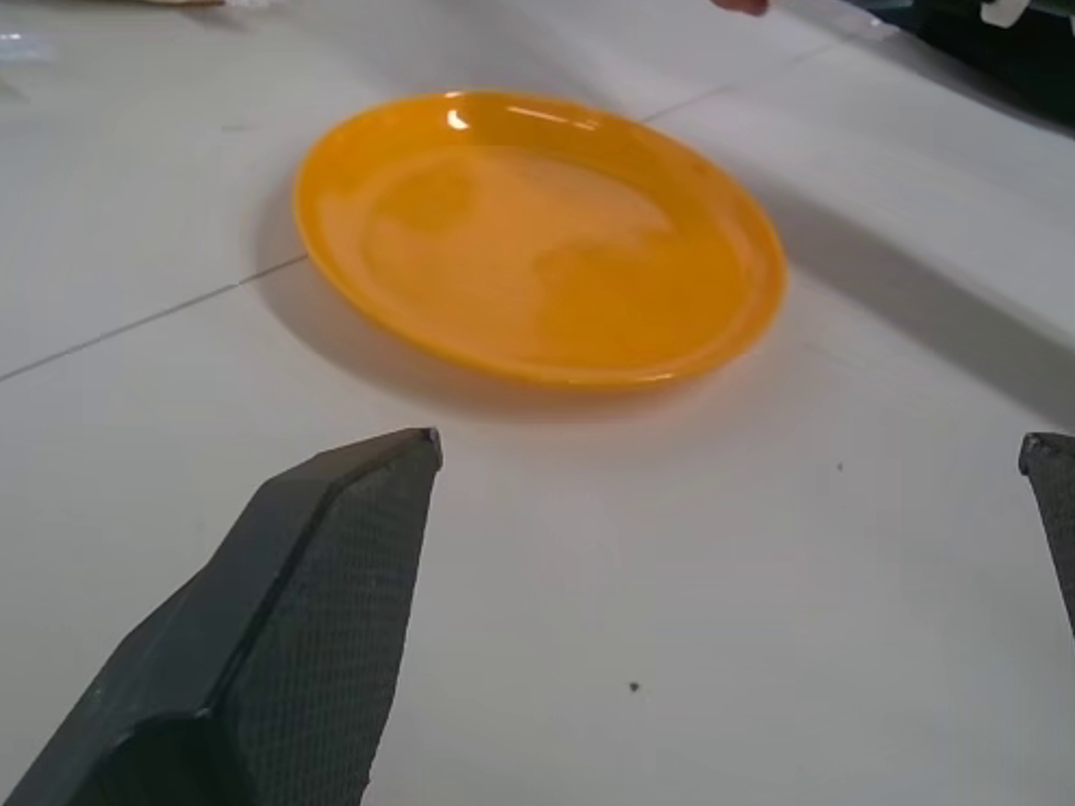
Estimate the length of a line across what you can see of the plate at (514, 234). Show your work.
True span: about 18.5 cm
Edges: (297, 180), (778, 300)
Span in pixels = sqrt((778 - 297)^2 + (300 - 180)^2) = 496 px
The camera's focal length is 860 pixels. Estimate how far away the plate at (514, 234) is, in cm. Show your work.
Depth = focal length * true span / span in pixels = 860 * 18.5 / 496 = 32.1 cm
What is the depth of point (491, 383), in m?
0.293
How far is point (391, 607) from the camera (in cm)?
8.6
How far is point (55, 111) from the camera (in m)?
0.335
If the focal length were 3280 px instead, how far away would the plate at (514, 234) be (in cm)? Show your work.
Depth = focal length * true span / span in pixels = 3280 * 18.5 / 496 = 122.3 cm
